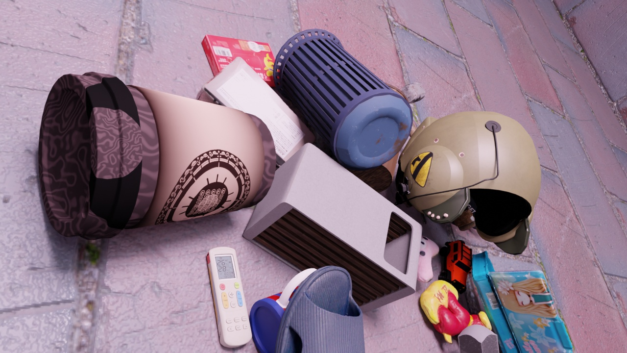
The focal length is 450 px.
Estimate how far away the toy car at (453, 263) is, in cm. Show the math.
Edge pixels: (461, 240), (459, 293)
Actual span ~ 10.1 cm
Span in pixels = sqrt((461 - 459)**2 + (293 - 240)**2) = 53 px
Depth = focal length * actual span / span in pixels = 450 * 10.1 / 53 = 85.8 cm
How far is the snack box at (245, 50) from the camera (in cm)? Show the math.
Edge pixels: (203, 50), (274, 60)
Actual span ~ 12.5 cm
Span in pixels = sqrt((274 - 203)**2 + (60 - 50)**2) = 72 px
Depth = focal length * actual span / span in pixels = 450 * 12.5 / 72 = 78.1 cm
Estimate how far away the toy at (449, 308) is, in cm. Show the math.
Edge pixels: (438, 280), (491, 330)
Actual span ~ 12.4 cm
Span in pixels = sqrt((491 - 438)**2 + (330 - 280)**2) = 73 px
Depth = focal length * actual span / span in pixels = 450 * 12.4 / 73 = 76.4 cm
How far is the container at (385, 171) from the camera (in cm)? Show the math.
Edge pixels: (405, 95), (365, 183)
Actual span ~ 17.4 cm
Span in pixels = sqrt((405 - 365)**2 + (183 - 95)**2) = 97 px
Depth = focal length * actual span / span in pixels = 450 * 17.4 / 97 = 80.7 cm
